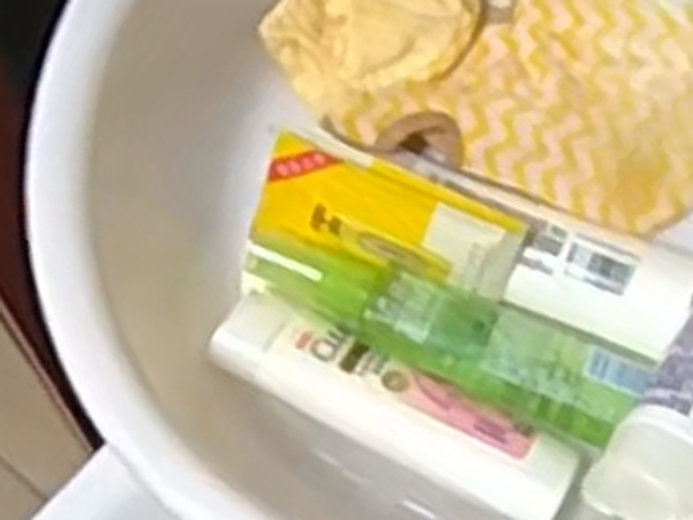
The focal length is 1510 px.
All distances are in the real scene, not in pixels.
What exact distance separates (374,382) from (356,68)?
12.9 cm

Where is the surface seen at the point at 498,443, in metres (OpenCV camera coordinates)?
(0.055, 0.066, 0.544)

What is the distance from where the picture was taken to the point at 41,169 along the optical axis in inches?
20.04

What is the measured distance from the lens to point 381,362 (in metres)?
0.552

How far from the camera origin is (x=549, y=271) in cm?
56.1

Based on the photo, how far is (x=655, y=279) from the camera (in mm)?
556

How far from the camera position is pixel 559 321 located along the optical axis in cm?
56.0

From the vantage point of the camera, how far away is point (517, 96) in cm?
58.1

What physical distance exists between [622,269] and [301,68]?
5.80 inches

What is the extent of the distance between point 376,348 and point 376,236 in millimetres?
41

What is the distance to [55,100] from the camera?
51.5cm

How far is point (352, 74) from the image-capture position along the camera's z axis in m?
0.593

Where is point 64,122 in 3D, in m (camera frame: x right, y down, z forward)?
(-0.093, -0.046, 0.515)

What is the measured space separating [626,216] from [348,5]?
0.139m

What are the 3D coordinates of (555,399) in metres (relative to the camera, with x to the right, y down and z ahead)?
(0.076, 0.051, 0.549)

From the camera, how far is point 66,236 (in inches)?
19.94
